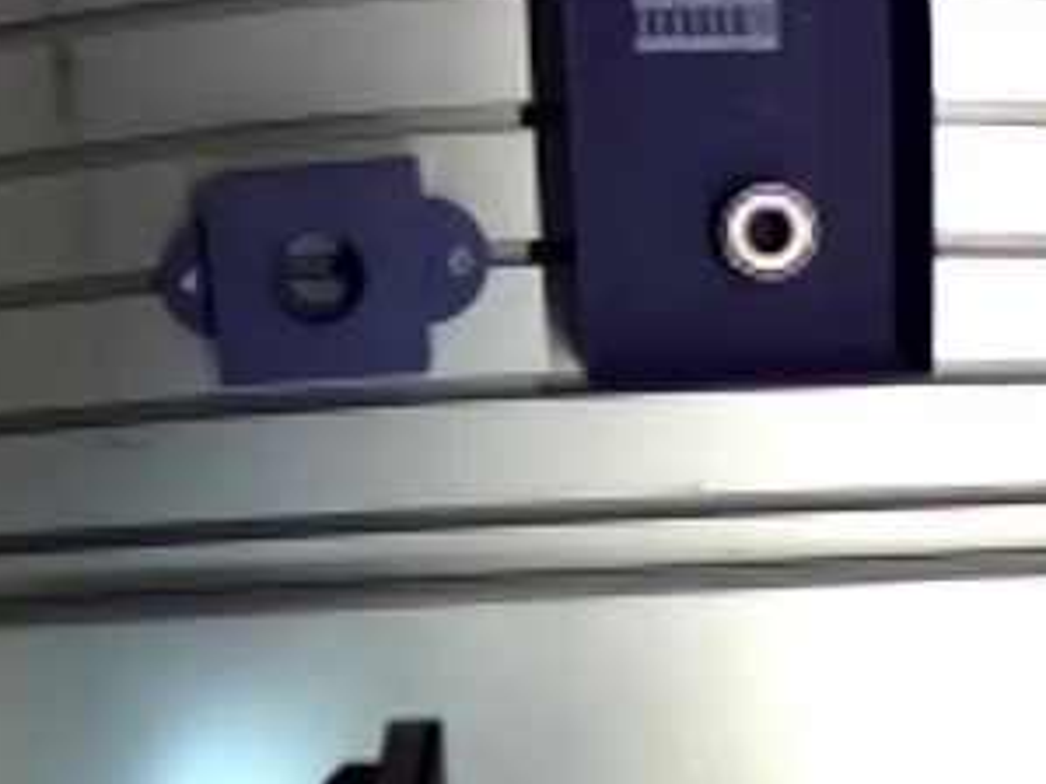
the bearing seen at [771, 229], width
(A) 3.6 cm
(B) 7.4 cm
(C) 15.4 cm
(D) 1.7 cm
(A)
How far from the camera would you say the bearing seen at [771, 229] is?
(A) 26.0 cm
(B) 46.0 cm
(B)
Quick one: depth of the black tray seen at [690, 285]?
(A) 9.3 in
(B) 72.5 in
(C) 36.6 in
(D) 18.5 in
(D)
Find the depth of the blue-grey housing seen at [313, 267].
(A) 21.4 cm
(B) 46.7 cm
(B)
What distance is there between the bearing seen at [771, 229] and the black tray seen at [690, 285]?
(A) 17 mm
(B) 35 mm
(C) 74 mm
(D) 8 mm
(B)
